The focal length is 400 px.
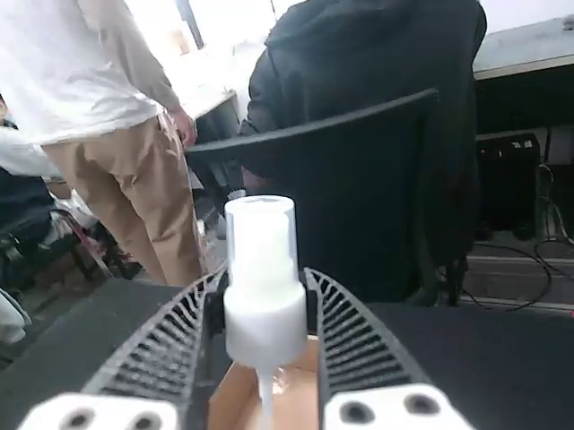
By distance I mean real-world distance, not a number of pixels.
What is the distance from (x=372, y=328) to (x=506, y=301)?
133.8 centimetres

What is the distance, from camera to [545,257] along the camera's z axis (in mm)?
1360

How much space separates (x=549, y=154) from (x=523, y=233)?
0.312 metres

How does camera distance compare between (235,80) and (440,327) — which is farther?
(235,80)

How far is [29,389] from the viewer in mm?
543

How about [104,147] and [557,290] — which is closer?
[104,147]

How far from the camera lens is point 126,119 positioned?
2.864 ft

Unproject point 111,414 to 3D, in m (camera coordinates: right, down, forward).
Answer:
(-0.033, 0.036, 0.074)

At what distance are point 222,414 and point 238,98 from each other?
2.065 m

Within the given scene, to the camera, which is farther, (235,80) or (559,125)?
(235,80)

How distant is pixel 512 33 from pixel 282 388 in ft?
5.145

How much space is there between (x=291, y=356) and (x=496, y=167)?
146.7cm

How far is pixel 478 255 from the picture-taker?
1455mm

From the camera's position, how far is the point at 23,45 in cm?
78.4

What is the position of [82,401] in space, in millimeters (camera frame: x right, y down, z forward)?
(-40, 35, 76)

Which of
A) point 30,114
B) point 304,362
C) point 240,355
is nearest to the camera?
point 240,355

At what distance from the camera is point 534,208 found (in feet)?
4.703

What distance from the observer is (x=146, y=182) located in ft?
3.079

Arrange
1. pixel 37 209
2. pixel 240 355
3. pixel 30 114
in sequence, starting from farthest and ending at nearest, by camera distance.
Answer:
pixel 37 209
pixel 30 114
pixel 240 355

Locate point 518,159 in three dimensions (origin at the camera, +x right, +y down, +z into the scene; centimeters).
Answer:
(75.0, -18.6, 135.5)

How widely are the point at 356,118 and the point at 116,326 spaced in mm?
467

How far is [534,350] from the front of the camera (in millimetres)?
389

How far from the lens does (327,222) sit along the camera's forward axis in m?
0.663
